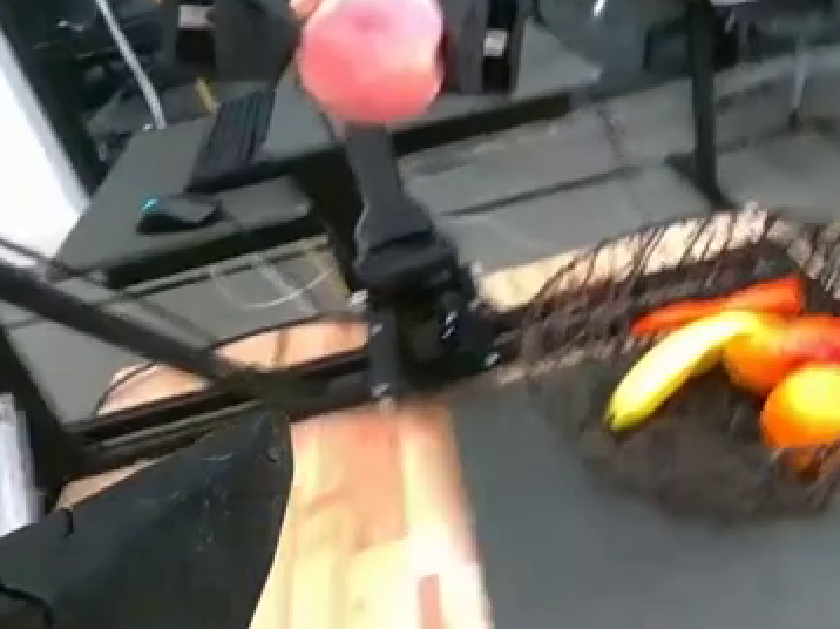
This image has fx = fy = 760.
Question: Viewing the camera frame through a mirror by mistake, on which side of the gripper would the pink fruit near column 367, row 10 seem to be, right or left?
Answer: right

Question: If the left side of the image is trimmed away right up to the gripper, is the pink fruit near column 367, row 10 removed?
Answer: yes

